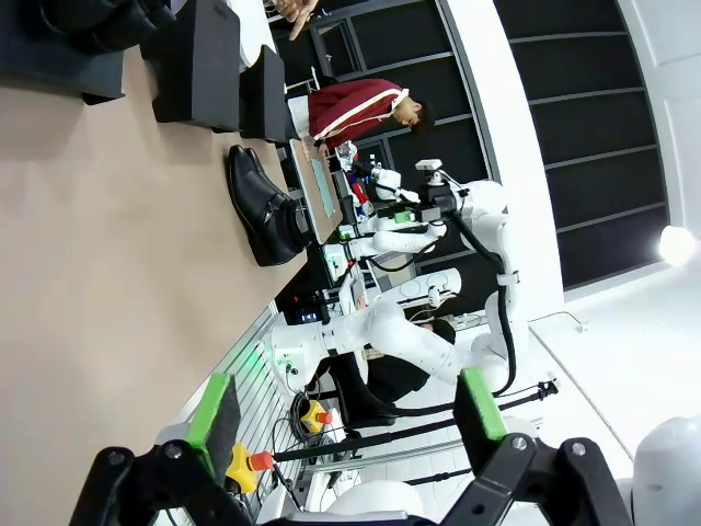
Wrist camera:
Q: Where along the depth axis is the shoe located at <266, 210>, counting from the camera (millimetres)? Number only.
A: 792
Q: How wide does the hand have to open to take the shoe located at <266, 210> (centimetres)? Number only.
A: 10.8
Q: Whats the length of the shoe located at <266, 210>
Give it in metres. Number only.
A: 0.259
